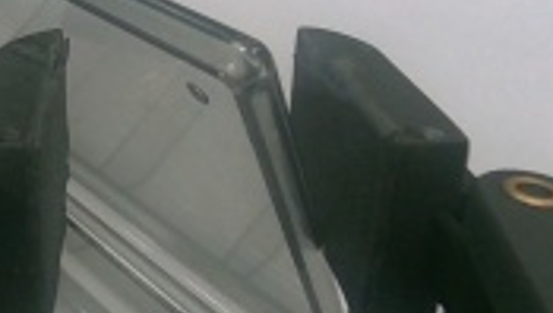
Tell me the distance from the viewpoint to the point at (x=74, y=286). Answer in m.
0.238

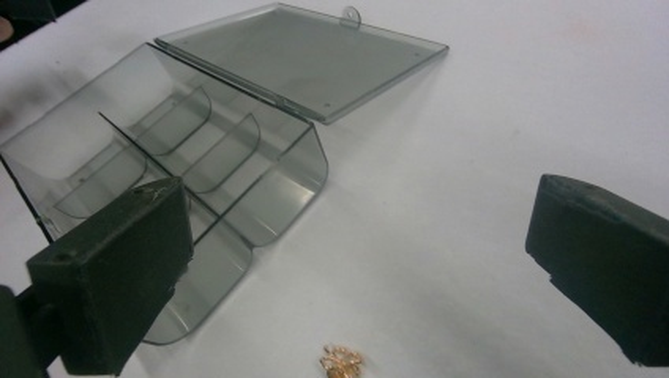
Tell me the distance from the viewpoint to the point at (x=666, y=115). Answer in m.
0.171

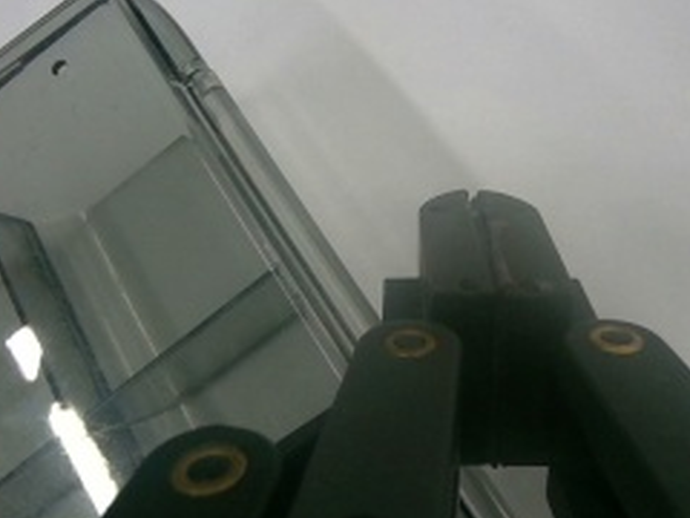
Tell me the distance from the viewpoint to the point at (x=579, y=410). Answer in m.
0.067

